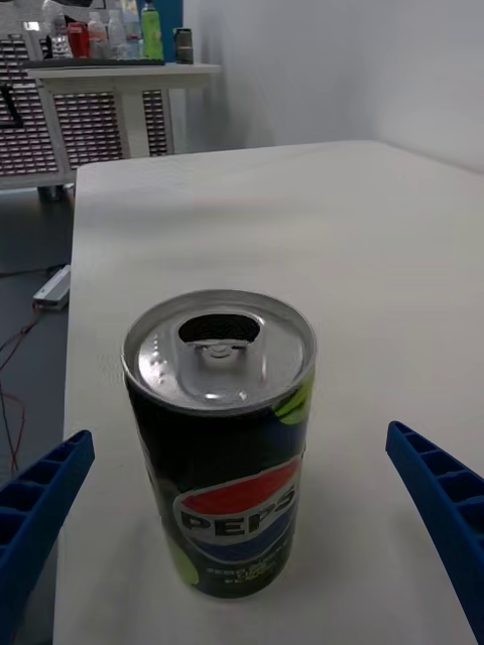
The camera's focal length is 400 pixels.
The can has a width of 4.7cm.
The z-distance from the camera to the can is 9.1cm.
